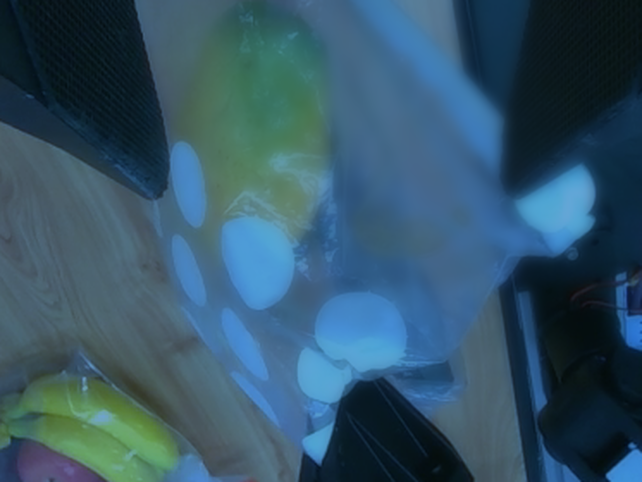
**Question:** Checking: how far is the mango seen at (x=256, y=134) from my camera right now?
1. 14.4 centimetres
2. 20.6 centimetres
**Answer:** 2. 20.6 centimetres

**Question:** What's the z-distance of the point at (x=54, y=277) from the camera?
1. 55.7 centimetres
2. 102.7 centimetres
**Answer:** 1. 55.7 centimetres

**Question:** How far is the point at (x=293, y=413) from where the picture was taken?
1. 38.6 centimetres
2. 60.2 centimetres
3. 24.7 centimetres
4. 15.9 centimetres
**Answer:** 3. 24.7 centimetres

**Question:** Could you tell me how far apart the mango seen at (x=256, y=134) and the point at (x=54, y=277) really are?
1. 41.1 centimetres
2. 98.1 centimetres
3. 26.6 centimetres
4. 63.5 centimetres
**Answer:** 1. 41.1 centimetres

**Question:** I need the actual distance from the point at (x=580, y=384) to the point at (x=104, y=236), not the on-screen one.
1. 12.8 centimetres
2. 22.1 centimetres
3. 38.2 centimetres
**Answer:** 3. 38.2 centimetres

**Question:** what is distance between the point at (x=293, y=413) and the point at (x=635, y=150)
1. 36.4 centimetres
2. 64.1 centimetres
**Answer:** 1. 36.4 centimetres

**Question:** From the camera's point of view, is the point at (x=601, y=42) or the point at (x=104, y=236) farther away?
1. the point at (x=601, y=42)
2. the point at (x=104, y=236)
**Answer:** 2. the point at (x=104, y=236)

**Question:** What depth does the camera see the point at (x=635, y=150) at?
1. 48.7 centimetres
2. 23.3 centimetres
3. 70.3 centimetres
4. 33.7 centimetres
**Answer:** 1. 48.7 centimetres

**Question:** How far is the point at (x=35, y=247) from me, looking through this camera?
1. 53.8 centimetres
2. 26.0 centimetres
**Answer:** 1. 53.8 centimetres

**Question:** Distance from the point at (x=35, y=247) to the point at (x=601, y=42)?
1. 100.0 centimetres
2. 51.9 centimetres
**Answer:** 2. 51.9 centimetres

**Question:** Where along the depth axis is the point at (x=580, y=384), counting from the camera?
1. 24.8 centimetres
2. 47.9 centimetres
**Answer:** 2. 47.9 centimetres

